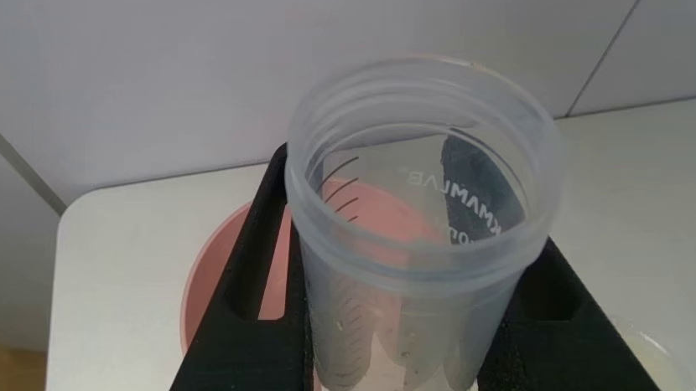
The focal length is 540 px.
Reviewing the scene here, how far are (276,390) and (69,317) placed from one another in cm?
34.1

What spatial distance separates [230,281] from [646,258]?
38.0 cm

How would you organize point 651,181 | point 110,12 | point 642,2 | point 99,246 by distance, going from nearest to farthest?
point 110,12
point 642,2
point 99,246
point 651,181

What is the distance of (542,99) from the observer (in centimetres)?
41.2

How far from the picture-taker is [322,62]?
319 mm

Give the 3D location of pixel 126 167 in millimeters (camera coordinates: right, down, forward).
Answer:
(-157, -20, 377)

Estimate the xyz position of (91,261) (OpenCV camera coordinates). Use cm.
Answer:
(-17.8, 4.6, 37.3)

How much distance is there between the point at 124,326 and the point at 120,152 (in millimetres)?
116

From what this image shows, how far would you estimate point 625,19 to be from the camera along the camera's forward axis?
1.127 ft

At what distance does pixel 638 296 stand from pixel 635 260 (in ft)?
0.09

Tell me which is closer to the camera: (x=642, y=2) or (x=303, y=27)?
(x=303, y=27)

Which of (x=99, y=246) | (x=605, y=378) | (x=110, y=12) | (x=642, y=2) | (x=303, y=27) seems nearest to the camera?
(x=605, y=378)

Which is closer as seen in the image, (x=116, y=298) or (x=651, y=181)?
(x=116, y=298)

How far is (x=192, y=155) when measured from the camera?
0.38m

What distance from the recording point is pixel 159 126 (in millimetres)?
342

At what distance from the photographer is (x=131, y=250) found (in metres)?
0.38

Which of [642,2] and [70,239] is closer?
[642,2]

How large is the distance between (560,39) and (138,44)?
0.26 m

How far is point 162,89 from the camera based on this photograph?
0.31 meters

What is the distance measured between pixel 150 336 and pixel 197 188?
0.359 feet

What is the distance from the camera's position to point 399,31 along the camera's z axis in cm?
30.9

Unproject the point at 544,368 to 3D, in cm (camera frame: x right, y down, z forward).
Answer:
(2.6, 2.3, 7.2)

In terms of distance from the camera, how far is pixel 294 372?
0.234ft
